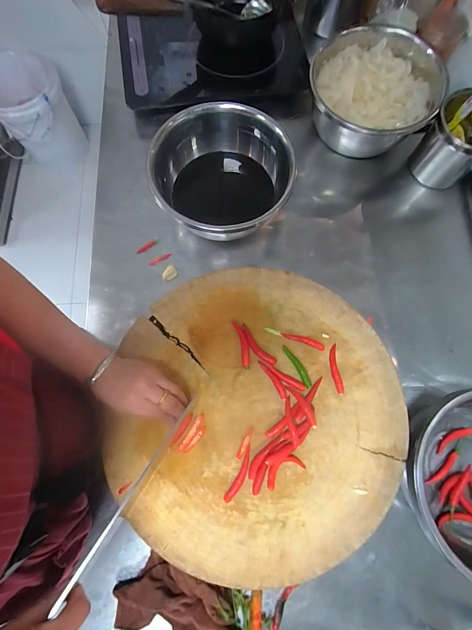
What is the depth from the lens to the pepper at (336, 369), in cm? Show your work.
Edges: (331, 347), (340, 394)
Real size across the line of sight ≈ 6.8 cm
Size in the image = √((340 - 331)² + (394 - 347)²) = 48 px
Focal length ≈ 290 px
Distance = focal length · real size / size in the image = 290 · 6.8 / 48 = 41.1 cm
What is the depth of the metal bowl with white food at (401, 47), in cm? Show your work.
Edges: (310, 90), (448, 90)
Real size across the line of sight ≈ 27.5 cm
Size in the image = 448 - 310 = 138 px
Distance = focal length · real size / size in the image = 290 · 27.5 / 138 = 57.8 cm
